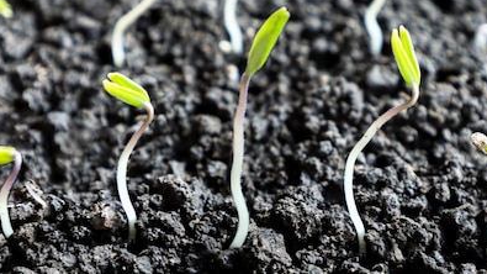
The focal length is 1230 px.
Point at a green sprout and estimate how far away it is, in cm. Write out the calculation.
Position in the image: (239, 116)
Edges: (229, 247), (274, 12)
Span in pixels = sqrt((274 - 229)^2 + (247 - 12)^2) = 239 px
Actual span ≈ 4.9 cm
Depth = focal length * actual span / span in pixels = 1230 * 4.9 / 239 = 25.2 cm
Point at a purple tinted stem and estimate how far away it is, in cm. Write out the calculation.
Position in the image: (239, 166)
Edges: (238, 247), (244, 73)
Span in pixels = sqrt((244 - 238)^2 + (247 - 73)^2) = 174 px
Actual span ≈ 3.7 cm
Depth = focal length * actual span / span in pixels = 1230 * 3.7 / 174 = 26.2 cm
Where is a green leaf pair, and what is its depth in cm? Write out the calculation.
Position in the image: (266, 40)
Edges: (247, 73), (284, 6)
Span in pixels = sqrt((284 - 247)^2 + (73 - 6)^2) = 77 px
Actual span ≈ 1.5 cm
Depth = focal length * actual span / span in pixels = 1230 * 1.5 / 77 = 24.0 cm
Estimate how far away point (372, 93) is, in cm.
31.9
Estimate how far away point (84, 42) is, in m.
0.342
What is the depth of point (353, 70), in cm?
32.8
